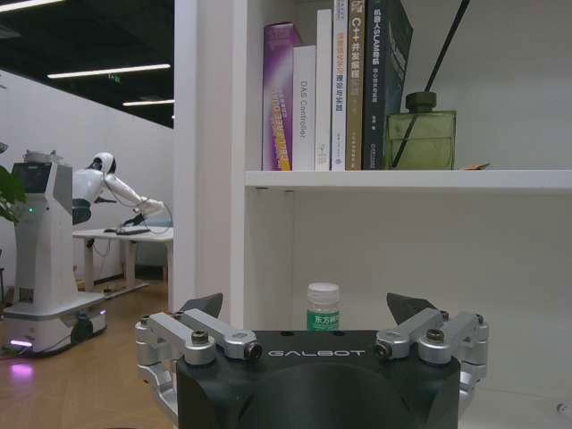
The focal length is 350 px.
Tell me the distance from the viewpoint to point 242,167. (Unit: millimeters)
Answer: 421 mm
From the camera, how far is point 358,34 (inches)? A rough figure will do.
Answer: 17 in
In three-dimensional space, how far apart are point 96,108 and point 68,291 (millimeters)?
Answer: 2545 mm
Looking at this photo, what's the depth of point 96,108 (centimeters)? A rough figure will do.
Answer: 404 cm
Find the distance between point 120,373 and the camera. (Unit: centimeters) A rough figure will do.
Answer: 204 cm
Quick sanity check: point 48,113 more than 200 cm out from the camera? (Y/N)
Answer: Y
